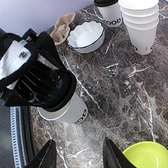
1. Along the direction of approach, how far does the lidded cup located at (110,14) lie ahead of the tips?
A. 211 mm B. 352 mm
B.
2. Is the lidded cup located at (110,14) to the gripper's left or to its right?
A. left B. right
B.
